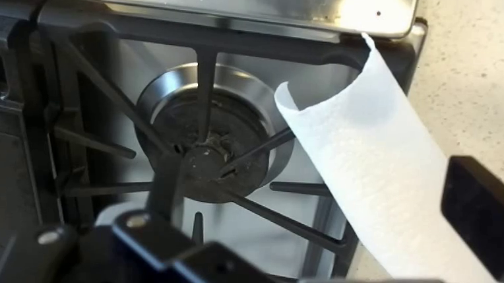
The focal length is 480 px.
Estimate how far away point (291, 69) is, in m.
0.412
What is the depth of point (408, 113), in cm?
31.3
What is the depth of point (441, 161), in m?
0.337
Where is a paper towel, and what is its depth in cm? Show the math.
Position in the image: (388, 179)
Edge pixels: (345, 217), (444, 155)
Span in the image = √((444 − 345)² + (217 − 155)²) = 117 px
True span ≈ 8.1 cm
Depth = focal length × true span ÷ span in the image = 480 × 8.1 ÷ 117 = 33.2 cm
